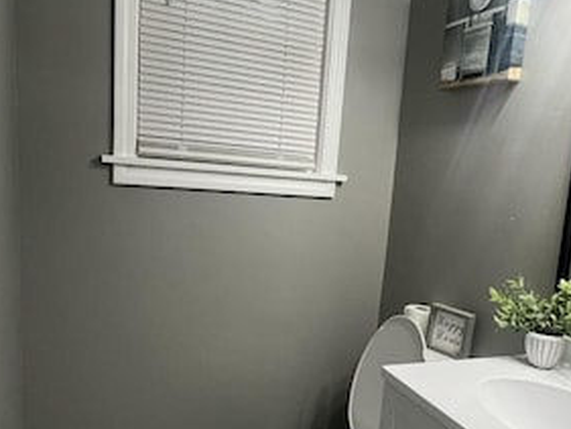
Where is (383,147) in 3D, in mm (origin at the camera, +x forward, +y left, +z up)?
(2080, -372, 239)

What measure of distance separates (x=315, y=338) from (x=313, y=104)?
86cm

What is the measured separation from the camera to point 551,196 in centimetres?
144

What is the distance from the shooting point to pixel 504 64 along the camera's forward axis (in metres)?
1.53

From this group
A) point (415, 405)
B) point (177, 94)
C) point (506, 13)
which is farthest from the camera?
point (177, 94)

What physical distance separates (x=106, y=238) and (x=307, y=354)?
84 centimetres

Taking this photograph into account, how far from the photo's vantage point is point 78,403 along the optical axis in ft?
5.97

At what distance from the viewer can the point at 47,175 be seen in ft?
5.66

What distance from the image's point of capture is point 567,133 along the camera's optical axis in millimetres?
1411

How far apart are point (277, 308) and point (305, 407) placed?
0.43m

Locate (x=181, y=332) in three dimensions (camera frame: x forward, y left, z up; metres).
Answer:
(1.92, 0.35, -0.41)

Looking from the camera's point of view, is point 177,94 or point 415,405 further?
point 177,94

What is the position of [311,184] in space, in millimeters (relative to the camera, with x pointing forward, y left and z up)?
(1989, -103, 98)

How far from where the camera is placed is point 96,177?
1.78 m

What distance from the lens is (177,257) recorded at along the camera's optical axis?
74.1 inches

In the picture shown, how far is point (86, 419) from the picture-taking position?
183cm

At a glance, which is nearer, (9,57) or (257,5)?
(9,57)

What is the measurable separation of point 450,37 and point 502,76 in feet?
1.02

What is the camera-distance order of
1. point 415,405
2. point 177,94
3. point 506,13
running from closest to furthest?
point 415,405 < point 506,13 < point 177,94

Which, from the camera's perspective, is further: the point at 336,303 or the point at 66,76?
the point at 336,303

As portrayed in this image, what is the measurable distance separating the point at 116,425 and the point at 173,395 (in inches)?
8.1

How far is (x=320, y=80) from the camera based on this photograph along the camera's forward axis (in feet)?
6.54

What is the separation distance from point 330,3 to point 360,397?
1.35 m
